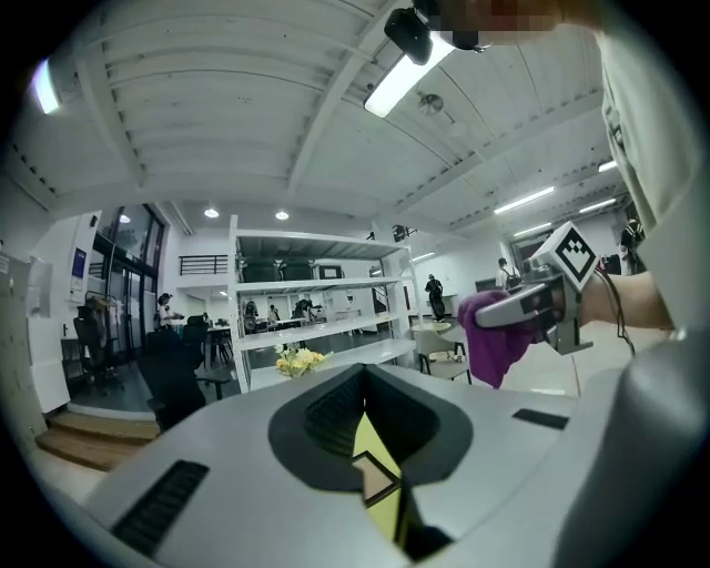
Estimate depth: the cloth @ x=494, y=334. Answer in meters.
~0.174 meters

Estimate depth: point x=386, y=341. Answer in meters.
~2.397 meters

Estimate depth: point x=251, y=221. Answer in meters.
~5.167 meters

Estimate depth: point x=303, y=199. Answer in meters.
~2.095 meters

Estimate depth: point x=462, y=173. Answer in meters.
~1.927 meters

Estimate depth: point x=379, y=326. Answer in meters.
~4.740 meters

